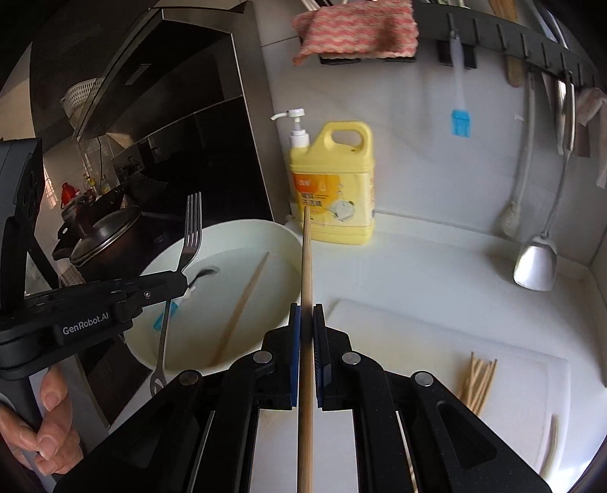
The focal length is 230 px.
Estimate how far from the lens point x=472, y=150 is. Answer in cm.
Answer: 27.3
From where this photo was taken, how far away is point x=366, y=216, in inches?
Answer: 14.7
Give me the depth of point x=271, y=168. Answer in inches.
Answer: 17.1
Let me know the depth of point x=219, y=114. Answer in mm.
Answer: 359
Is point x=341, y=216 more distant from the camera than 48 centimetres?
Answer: No.
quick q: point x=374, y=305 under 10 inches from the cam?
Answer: No.
